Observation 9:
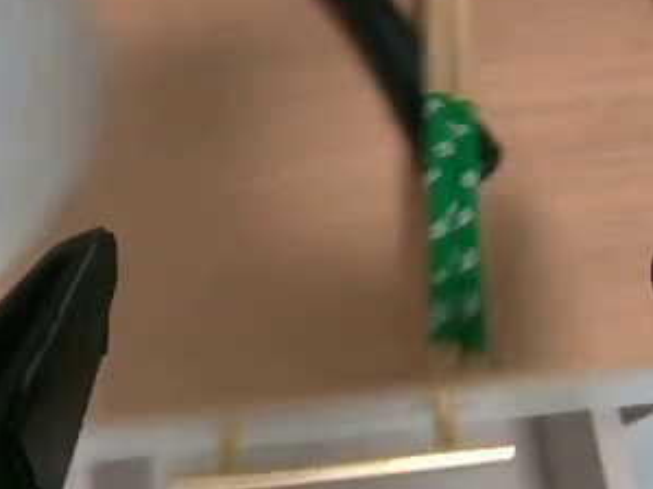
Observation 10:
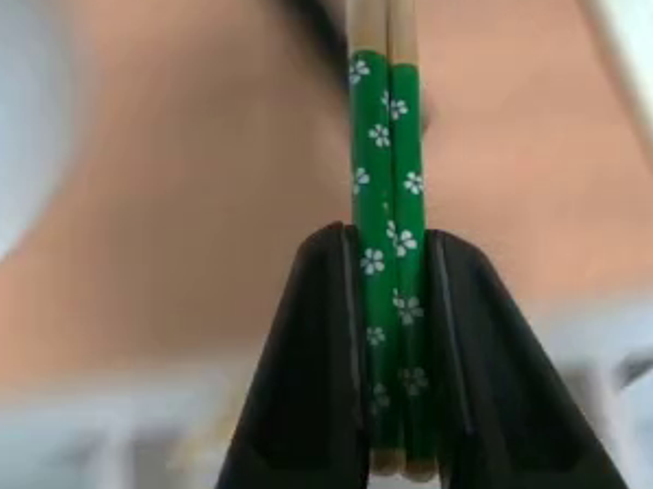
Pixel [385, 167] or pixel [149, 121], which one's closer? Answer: pixel [385, 167]
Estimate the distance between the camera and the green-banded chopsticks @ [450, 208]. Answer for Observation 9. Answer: 19.8 cm
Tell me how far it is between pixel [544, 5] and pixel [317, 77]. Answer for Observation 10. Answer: 8.6 cm
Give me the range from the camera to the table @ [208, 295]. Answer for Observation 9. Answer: 20.4 cm
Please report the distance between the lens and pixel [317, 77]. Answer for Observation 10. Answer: 26.6 cm
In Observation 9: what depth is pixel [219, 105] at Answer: 23.2 cm
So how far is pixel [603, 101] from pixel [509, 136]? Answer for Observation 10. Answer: 3.3 cm
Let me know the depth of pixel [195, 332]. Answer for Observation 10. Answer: 23.3 cm
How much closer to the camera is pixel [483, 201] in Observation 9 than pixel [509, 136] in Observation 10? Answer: 3.2 cm
